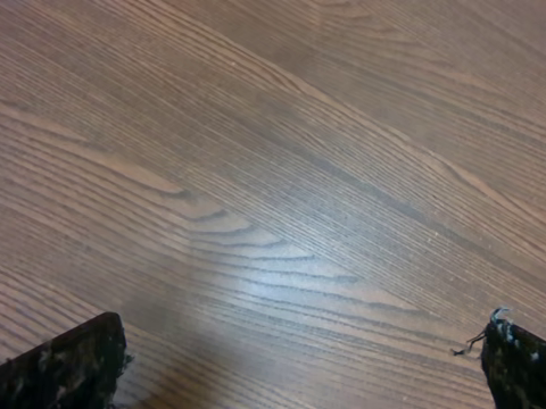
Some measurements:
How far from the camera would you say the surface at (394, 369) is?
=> 337 millimeters.
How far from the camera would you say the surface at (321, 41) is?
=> 402 millimeters.
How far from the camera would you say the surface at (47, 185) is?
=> 334 millimeters.
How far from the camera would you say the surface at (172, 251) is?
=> 335 millimeters.
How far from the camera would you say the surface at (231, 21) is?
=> 393 millimeters.
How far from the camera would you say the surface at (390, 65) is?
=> 408 millimeters.
